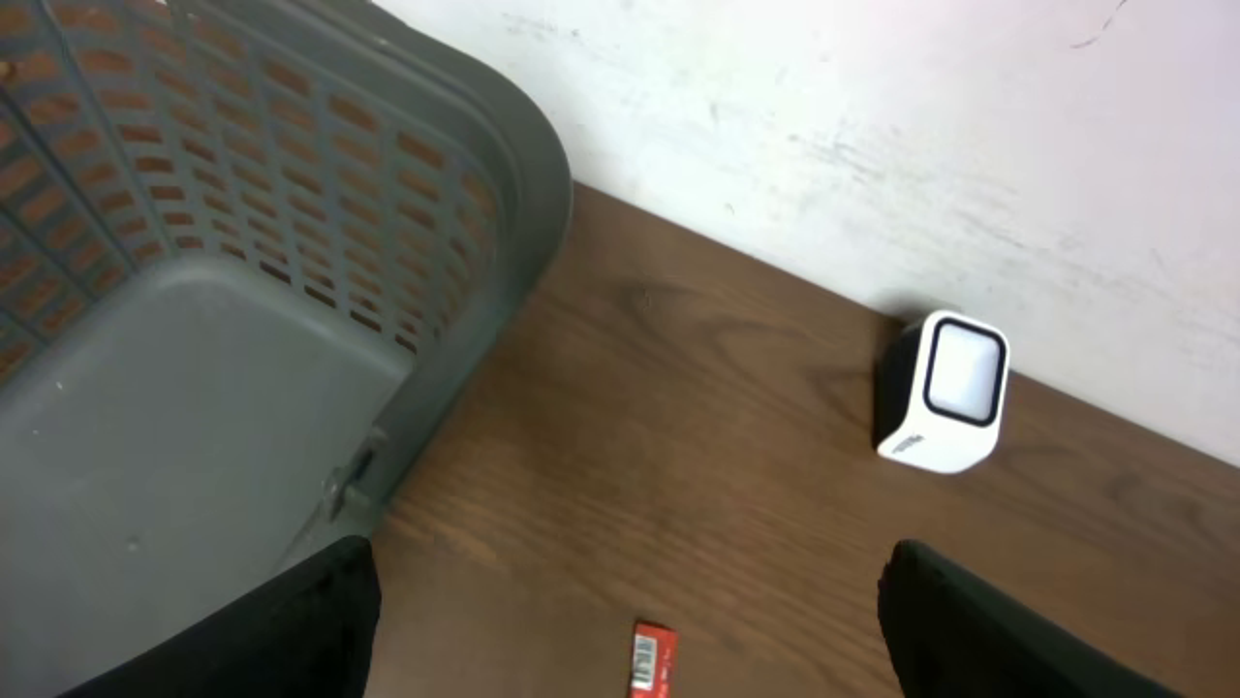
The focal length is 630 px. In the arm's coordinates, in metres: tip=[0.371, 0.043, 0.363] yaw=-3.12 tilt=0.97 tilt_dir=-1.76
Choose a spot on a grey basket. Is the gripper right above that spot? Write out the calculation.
Grey basket: pixel (285, 185)
Spot straight below the gripper: (460, 651)
Error right in the image ≈ -0.141 m
Error up in the image ≈ 0.247 m
Image right, in the arm's axes = (cos(yaw), sin(yaw)) = (cos(-3.12), sin(-3.12)) = (-1.000, -0.022)
Image up, in the arm's axes = (-sin(yaw), cos(yaw)) = (0.022, -1.000)
Move = error right × image right + error up × image up = -0.141 × (-1.000, -0.022) + 0.247 × (0.022, -1.000) = (0.146, -0.244) m
Target = tip + move = (0.371, 0.043) + (0.146, -0.244) = (0.517, -0.201) m
Distance to move = √(0.146² + (-0.244)²) = 0.284 m
Lined up (within 0.02 m)? 0.284 ≥ 0.02, so no
